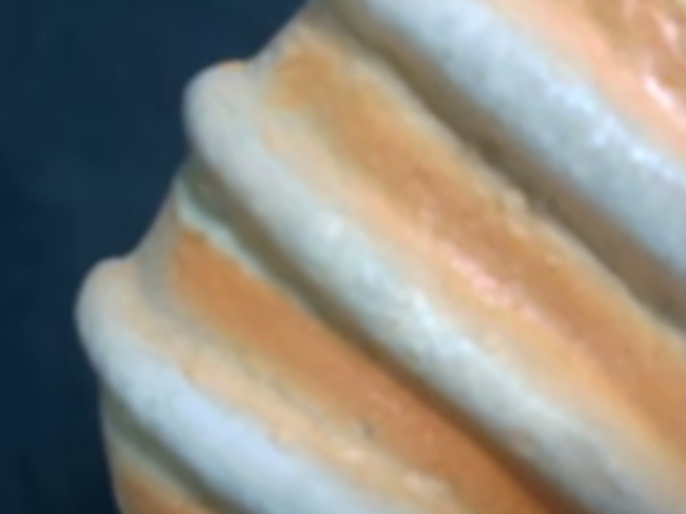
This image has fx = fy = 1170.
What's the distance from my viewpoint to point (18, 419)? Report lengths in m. 0.322 meters
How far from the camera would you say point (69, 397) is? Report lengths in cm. 32.3 centimeters
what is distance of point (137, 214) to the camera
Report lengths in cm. 32.1 centimeters
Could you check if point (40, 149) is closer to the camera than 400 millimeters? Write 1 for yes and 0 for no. 1
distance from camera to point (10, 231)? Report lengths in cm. 31.5 centimeters
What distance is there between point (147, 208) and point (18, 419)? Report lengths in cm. 6.9 centimeters
